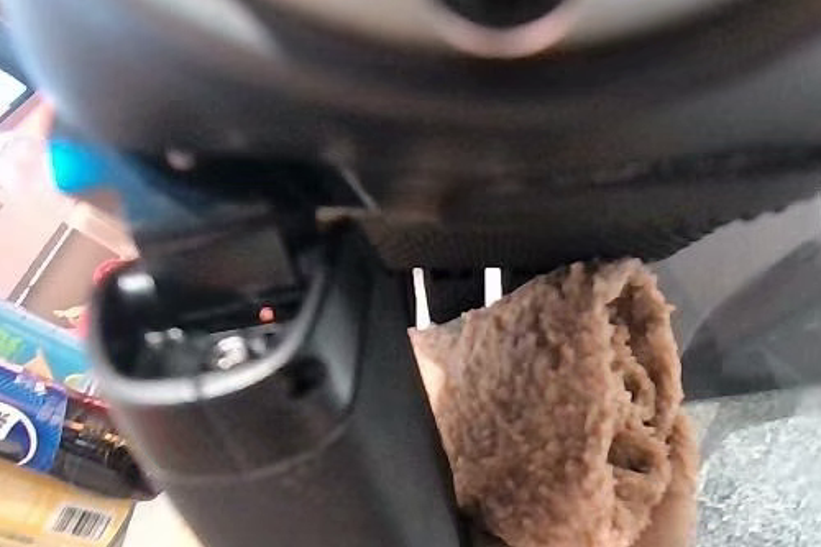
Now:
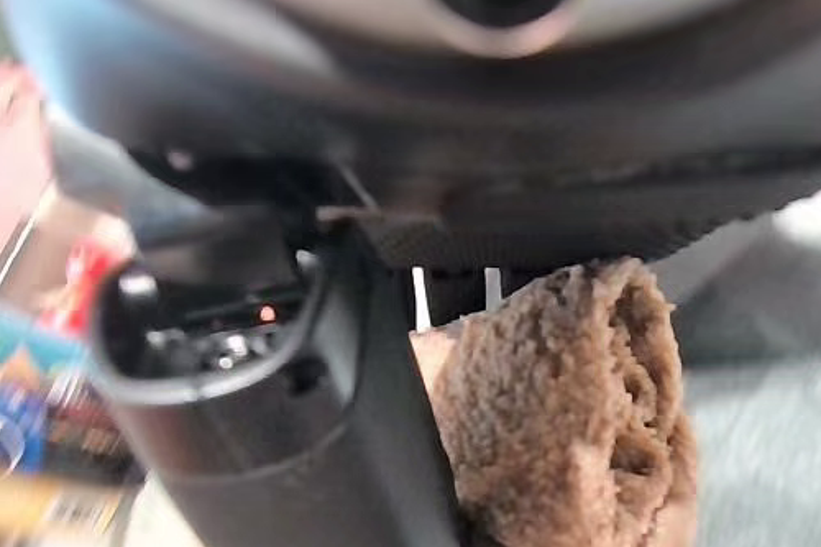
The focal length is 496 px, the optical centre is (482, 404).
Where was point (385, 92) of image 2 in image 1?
on the gripper
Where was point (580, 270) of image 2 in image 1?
on the gripper
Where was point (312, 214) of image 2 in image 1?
on the gripper
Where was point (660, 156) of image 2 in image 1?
on the gripper
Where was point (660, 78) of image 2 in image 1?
on the gripper
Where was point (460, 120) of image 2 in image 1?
on the gripper
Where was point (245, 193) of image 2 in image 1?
on the gripper
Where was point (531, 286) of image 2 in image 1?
on the gripper
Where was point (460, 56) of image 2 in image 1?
on the gripper
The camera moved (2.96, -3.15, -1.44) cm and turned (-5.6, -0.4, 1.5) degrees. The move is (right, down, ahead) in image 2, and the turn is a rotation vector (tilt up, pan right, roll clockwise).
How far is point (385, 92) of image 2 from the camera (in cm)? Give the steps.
In image 1: it moves with the camera, so can't triangulate
Estimated depth ≈ 4.5 cm
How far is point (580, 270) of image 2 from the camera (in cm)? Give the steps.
In image 1: it moves with the camera, so can't triangulate
Estimated depth ≈ 7.4 cm
